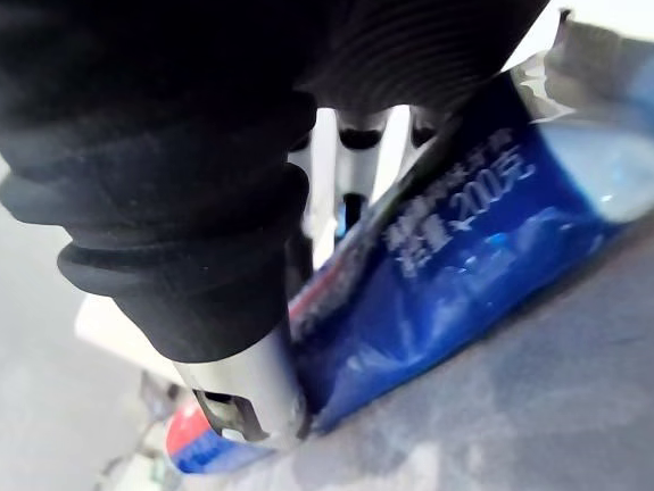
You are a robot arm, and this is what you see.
Operator: Please tell me the depth of the point at (606, 308) as seen from the camera. Roughly is fine.
Robot: ~3 in
Operator: Which is closer: the point at (621, 450), the point at (452, 471)?
Robot: the point at (621, 450)
Operator: Is the point at (526, 0) less than 1.9 in from the camera?
Robot: no
